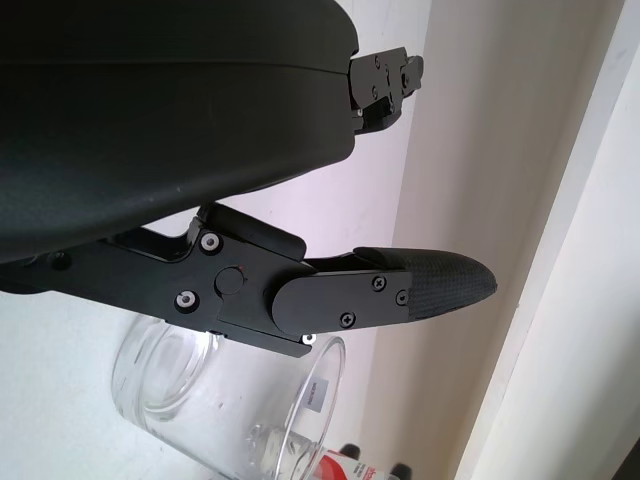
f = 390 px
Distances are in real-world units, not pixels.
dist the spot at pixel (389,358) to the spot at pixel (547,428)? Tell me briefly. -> Roughly 15.8 centimetres in a straight line.
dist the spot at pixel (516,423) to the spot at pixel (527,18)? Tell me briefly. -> Roughly 35.2 centimetres in a straight line.
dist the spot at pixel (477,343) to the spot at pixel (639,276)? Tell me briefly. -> Roughly 13.9 centimetres in a straight line.
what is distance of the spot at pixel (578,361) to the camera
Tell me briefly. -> 33.5 centimetres, roughly.
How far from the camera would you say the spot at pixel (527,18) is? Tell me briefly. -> 30.9 centimetres, roughly.
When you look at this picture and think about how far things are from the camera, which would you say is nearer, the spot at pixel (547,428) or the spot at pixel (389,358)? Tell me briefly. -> The spot at pixel (547,428), it seems.
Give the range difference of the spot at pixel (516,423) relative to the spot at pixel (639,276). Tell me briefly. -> 5.4 centimetres behind.
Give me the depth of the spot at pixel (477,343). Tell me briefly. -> Looks like 36.8 centimetres.
